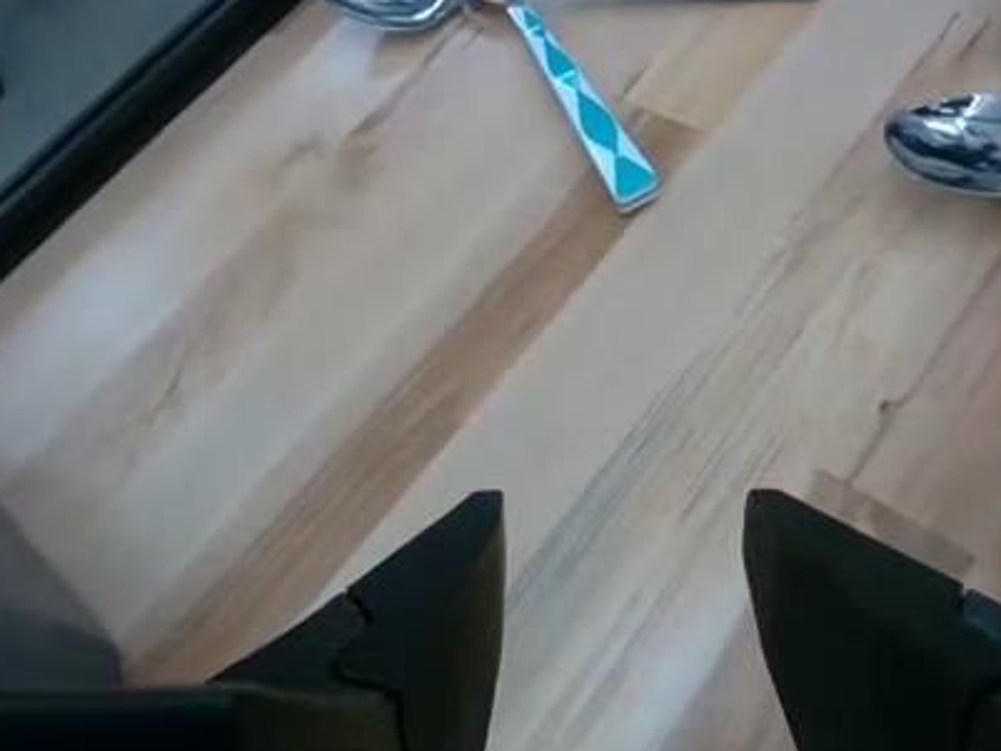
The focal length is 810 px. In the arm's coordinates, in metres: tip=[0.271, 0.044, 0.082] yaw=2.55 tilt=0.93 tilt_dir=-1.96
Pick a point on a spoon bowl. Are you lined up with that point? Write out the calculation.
Spoon bowl: at (989, 143)
Where the gripper would land if lowered straight down: (702, 675)
Offset right in the picture ≈ 0.091 m
Offset up in the picture ≈ 0.128 m
Picture right, in the arm's axes = (cos(yaw), sin(yaw)) = (cos(2.55), sin(2.55)) = (-0.830, 0.558)
Picture up, in the arm's axes = (-sin(yaw), cos(yaw)) = (-0.558, -0.830)
Move = offset right × picture right + offset up × picture up = 0.091 × (-0.830, 0.558) + 0.128 × (-0.558, -0.830) = (-0.147, -0.055) m
Goal = tip + move = (0.271, 0.044) + (-0.147, -0.055) = (0.124, -0.011) m
Length of the move = √((-0.147)² + (-0.055)²) = 0.157 m
Lined up (within 0.02 m)? 0.157 ≥ 0.02, so no
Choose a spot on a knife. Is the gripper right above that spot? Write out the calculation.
Knife: at (625, 168)
Where the gripper would land if lowered straight down: (702, 675)
Offset right in the picture ≈ -0.008 m
Offset up in the picture ≈ 0.152 m
Picture right, in the arm's axes = (cos(yaw), sin(yaw)) = (cos(2.55), sin(2.55)) = (-0.830, 0.558)
Picture up, in the arm's axes = (-sin(yaw), cos(yaw)) = (-0.558, -0.830)
Move = offset right × picture right + offset up × picture up = -0.008 × (-0.830, 0.558) + 0.152 × (-0.558, -0.830) = (-0.078, -0.131) m
Goal = tip + move = (0.271, 0.044) + (-0.078, -0.131) = (0.193, -0.087) m
Length of the move = √((-0.078)² + (-0.131)²) = 0.152 m
Lined up (within 0.02 m)? 0.152 ≥ 0.02, so no
